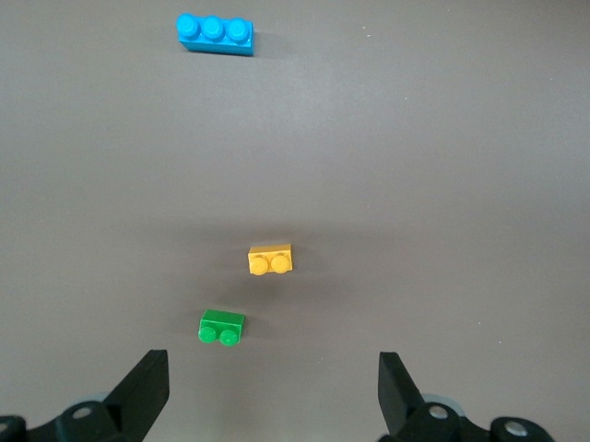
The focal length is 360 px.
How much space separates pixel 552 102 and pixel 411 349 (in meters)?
0.436

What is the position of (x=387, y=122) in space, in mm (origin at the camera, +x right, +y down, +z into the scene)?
(131, -151, 521)

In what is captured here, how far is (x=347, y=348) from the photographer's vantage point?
1.934 feet

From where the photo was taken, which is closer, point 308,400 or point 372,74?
point 372,74

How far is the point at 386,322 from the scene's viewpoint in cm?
58.2

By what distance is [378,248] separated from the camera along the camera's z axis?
21.95 inches

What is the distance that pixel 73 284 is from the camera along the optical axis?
0.556 m

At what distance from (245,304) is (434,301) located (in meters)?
0.305

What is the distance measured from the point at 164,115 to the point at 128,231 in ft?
0.600

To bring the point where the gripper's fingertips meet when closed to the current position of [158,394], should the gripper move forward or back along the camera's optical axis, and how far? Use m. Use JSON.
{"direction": "back", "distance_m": 0.025}

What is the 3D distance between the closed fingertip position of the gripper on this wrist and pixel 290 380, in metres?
0.479

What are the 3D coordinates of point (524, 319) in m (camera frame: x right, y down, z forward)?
(0.376, 0.158, 0.588)

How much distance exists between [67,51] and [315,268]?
1.542 feet

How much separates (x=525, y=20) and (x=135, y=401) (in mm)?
636

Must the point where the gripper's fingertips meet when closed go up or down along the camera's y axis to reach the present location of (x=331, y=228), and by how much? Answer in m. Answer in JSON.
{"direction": "up", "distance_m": 0.056}

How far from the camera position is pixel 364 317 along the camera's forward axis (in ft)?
1.901

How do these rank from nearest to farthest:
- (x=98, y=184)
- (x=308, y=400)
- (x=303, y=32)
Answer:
(x=303, y=32) < (x=98, y=184) < (x=308, y=400)

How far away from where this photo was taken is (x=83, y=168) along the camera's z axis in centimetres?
52.2

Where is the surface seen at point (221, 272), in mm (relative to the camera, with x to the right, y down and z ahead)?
(-119, 74, 558)

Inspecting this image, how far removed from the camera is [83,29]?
486 millimetres

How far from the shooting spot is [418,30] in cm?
49.8

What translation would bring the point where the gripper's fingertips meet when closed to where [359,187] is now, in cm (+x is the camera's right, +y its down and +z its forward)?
(10.4, -11.9, 37.4)

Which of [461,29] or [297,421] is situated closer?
[461,29]

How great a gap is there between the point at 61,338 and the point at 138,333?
12.5 centimetres

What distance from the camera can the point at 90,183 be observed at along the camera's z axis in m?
0.526

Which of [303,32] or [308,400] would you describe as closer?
[303,32]

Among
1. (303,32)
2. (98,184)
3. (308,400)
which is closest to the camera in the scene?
(303,32)
